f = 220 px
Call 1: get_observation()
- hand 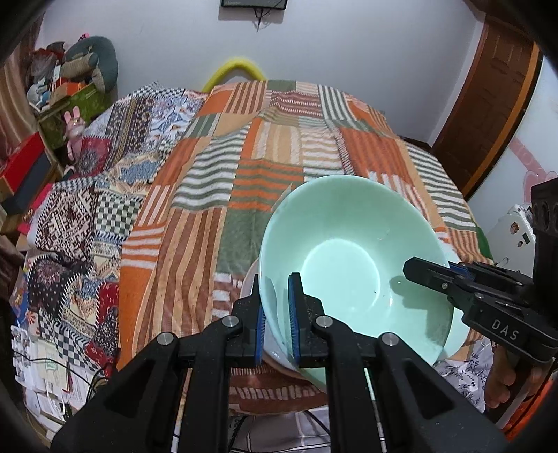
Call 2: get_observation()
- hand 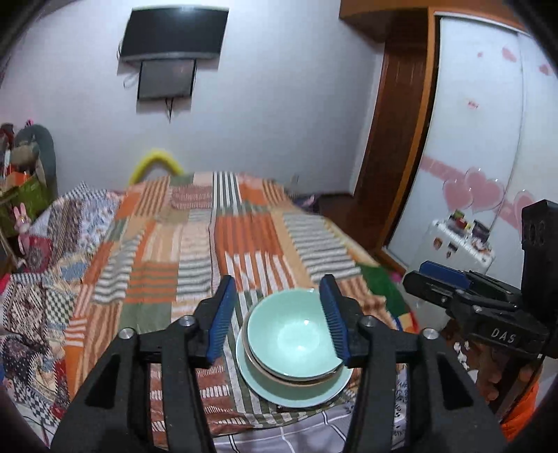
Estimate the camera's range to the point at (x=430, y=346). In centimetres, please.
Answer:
5.9 cm
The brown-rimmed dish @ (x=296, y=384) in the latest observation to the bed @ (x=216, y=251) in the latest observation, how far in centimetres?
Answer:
32.8 cm
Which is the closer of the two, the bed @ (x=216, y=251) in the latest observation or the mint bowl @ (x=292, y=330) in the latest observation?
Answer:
the mint bowl
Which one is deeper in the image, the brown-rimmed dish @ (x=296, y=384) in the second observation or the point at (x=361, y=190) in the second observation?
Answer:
the point at (x=361, y=190) in the second observation
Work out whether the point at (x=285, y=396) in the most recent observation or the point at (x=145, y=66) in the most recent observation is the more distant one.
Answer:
the point at (x=145, y=66) in the most recent observation
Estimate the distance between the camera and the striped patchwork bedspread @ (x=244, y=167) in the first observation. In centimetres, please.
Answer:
35.7 cm
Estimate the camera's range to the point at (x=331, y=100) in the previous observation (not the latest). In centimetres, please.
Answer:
66.5 cm
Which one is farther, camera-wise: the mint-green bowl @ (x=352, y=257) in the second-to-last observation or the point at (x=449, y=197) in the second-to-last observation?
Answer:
the point at (x=449, y=197) in the second-to-last observation
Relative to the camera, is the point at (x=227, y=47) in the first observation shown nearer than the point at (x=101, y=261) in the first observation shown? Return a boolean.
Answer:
false
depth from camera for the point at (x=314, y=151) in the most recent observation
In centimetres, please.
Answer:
202.6 cm
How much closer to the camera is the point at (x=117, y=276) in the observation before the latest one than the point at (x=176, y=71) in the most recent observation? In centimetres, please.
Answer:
65.3 cm
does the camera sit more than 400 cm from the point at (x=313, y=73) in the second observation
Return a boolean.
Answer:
false
